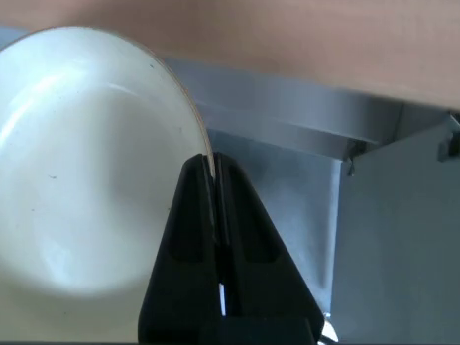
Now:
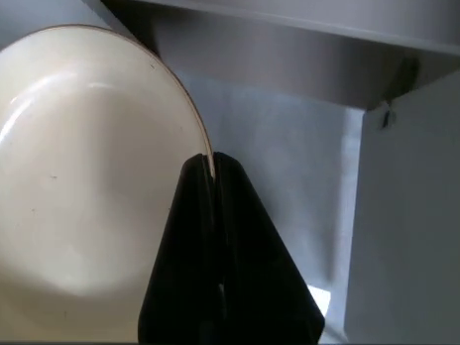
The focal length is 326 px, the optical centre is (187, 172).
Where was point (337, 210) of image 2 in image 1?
[327, 231]
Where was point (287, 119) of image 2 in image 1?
[289, 161]
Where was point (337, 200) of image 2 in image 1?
[327, 223]
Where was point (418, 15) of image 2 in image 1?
[346, 121]
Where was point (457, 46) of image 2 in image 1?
[365, 139]
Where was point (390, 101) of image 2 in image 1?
[352, 158]
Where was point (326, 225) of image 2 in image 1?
[319, 242]
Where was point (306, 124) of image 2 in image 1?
[303, 165]
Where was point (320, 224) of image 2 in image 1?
[314, 241]
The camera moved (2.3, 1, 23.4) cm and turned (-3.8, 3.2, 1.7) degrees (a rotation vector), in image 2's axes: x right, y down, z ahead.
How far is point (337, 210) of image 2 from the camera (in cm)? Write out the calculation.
Match in image 1: (327, 231)
Lens distortion: small
Without the rotation = (327, 231) rotated by (3.8, -3.2, -1.7) degrees = (306, 204)
Shift in x = 306 − 337 = -31 px
Pixels from centre = 306 − 187 = 119 px
Depth = (focal length × move right − pixels from centre × move ahead) ÷ shift = (326 × 2.3 − 119 × 23.4) ÷ (-31) = (749.8 − 2784.6) ÷ (-31) = -2034.8 ÷ (-31) = 65.6 cm
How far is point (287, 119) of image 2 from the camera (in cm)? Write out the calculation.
Match in image 1: (289, 161)
Lens distortion: small
Without the rotation = (289, 161) rotated by (3.8, -3.2, -1.7) degrees = (269, 137)
Shift in x = 269 − 287 = -18 px
Pixels from centre = 269 − 187 = 82 px
Depth = (focal length × move right − pixels from centre × move ahead) ÷ shift = (326 × 2.3 − 82 × 23.4) ÷ (-18) = (749.8 − 1918.8) ÷ (-18) = -1169 ÷ (-18) = 64.9 cm
